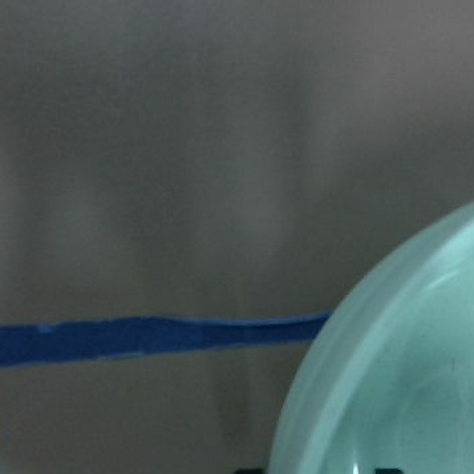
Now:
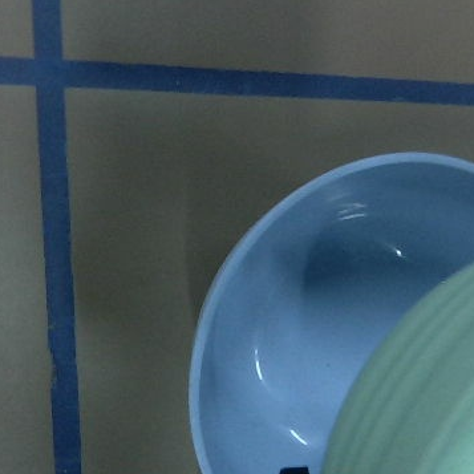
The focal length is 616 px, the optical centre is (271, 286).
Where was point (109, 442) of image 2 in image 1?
out of view
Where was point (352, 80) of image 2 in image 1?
out of view
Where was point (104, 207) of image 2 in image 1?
out of view
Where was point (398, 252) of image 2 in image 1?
out of view
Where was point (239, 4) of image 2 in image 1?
out of view
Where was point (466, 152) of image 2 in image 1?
out of view
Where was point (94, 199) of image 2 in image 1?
out of view
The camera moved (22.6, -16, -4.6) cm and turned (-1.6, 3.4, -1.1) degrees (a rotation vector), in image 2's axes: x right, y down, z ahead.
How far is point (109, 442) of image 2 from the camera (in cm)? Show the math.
Match in image 1: out of view, so can't triangulate
Depth by eye ~ 25.1 cm
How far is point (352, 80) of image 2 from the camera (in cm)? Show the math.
Match in image 1: out of view, so can't triangulate
Depth by eye ~ 26.3 cm
